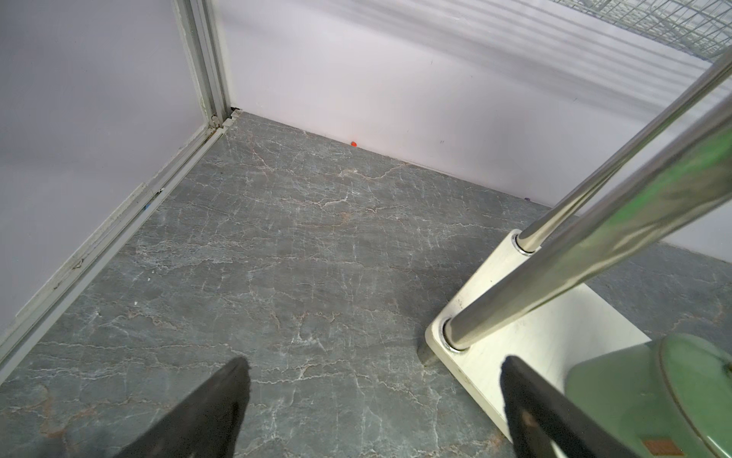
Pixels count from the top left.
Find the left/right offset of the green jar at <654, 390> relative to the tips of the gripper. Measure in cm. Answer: right: 18.4 centimeters
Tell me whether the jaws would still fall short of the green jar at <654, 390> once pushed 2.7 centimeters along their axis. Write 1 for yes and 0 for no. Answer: 1
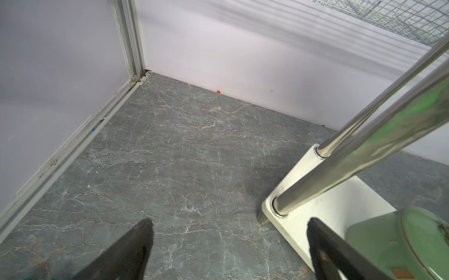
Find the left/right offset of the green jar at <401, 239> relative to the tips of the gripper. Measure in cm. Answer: right: 18.6 centimeters
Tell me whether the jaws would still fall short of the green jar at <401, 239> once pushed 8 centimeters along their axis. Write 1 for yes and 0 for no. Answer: 0
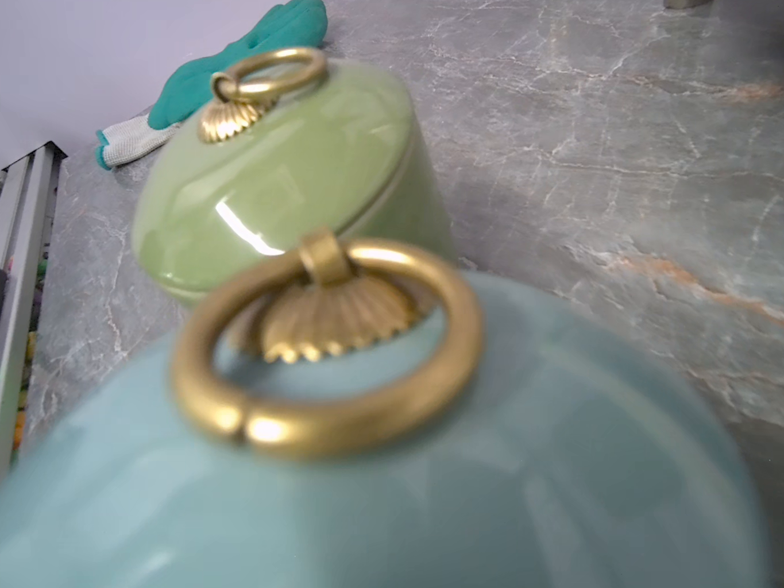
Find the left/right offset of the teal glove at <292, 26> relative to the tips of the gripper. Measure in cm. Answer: left: 10.2 centimeters
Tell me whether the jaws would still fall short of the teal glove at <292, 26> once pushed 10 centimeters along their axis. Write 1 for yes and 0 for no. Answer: 1
